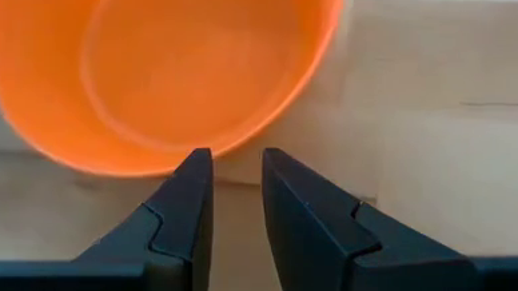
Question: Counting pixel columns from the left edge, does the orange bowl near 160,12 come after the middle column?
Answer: no

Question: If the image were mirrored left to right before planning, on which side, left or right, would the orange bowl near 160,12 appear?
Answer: right

